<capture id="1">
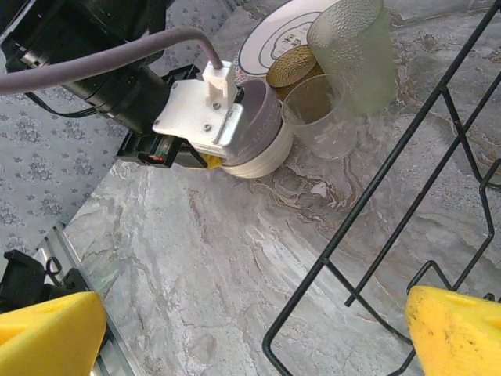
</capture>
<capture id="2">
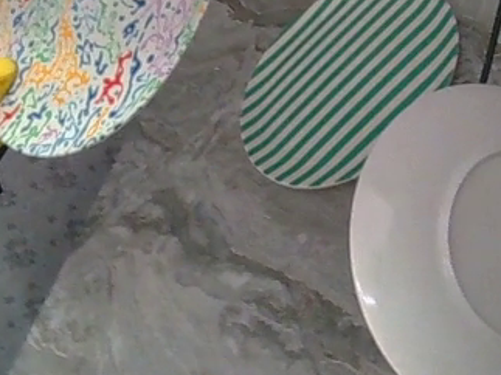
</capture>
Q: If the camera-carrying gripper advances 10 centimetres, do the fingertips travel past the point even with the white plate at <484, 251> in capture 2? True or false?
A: False.
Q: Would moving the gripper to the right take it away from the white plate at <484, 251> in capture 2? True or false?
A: False.
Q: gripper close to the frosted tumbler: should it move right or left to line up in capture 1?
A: Right.
